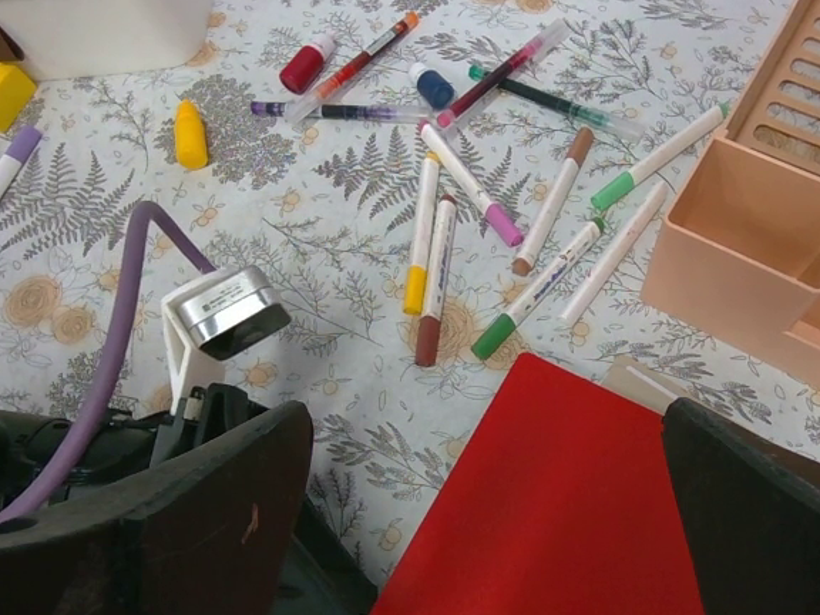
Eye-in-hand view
Which way in the image should the red folder at (540, 582) be dragged so it ends up nearer the yellow bottle at (188, 124), right or left? Answer: left
If something were placed exactly halfway between the yellow bottle at (188, 124) and the red folder at (540, 582), would it appear to the right of the yellow bottle at (188, 124)? Answer: yes
In a coordinate system for this image where y increases upward, would the yellow bottle at (188, 124) get a higher y value than the red folder at (540, 582)? Answer: yes
Counting pixel rows from the top of the image, which of the red folder at (540, 582) or the yellow bottle at (188, 124) has the higher row index? Answer: the red folder
